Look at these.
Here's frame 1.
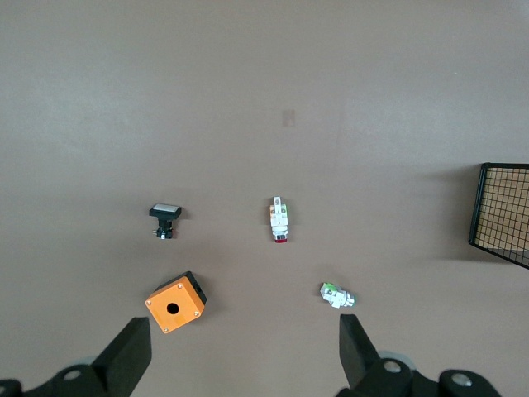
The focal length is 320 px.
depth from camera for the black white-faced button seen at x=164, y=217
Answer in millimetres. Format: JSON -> {"result_mm": 570}
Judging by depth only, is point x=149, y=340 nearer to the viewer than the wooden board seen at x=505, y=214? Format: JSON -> {"result": true}
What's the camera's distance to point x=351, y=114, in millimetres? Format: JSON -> {"result_mm": 578}
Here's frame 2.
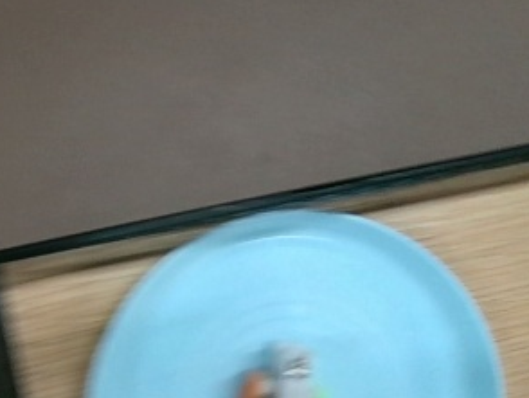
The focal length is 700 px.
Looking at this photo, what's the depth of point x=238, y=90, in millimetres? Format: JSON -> {"result_mm": 484}
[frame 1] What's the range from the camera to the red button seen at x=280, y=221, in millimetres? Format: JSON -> {"result_mm": 570}
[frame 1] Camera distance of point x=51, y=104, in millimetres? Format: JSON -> {"result_mm": 574}
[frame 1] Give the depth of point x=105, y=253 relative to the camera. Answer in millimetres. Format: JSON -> {"result_mm": 613}
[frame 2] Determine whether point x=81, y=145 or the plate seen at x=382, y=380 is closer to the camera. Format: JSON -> {"result": "plate seen at x=382, y=380"}
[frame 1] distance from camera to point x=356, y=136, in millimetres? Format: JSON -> {"result_mm": 584}
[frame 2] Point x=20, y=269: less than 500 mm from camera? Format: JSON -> {"result": true}
